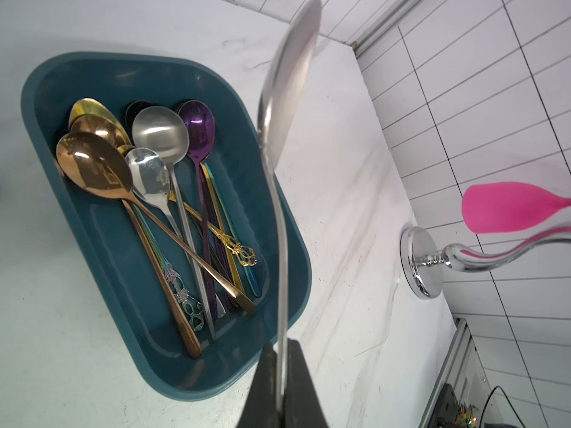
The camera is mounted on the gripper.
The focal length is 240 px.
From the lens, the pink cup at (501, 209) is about 39.7 cm away.
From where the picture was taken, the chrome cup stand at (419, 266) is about 51.3 cm away.
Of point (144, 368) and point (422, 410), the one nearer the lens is point (144, 368).
